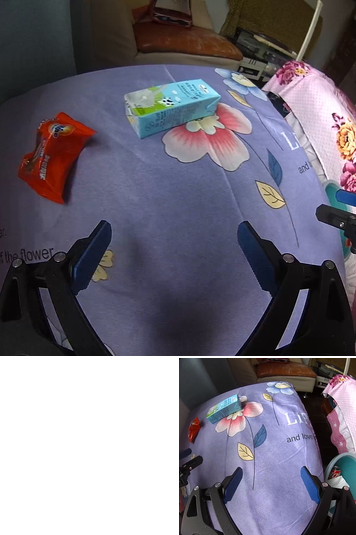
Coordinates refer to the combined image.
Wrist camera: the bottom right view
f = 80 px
How far does the spot at pixel (235, 512) lie from the point of view of this shot? [cm] Reply in plain English.
Maybe 13.5 centimetres.
Of the two, the red can located at (334, 472) and the spot at pixel (294, 480), which is closest to the camera? Reply in plain English.
The spot at pixel (294, 480) sits closer.
Which has more distance from the camera: the spot at pixel (255, 438) or the spot at pixel (324, 456)? Reply in plain English.
The spot at pixel (324, 456) is farther.
How far is the spot at pixel (211, 504) from where the picture was taken? [cm] Reply in plain English.
It's 14.4 centimetres away.
How far does the spot at pixel (262, 496) lie from the point of view of this shot? [cm] Reply in plain English.
Estimated at 14.6 centimetres.
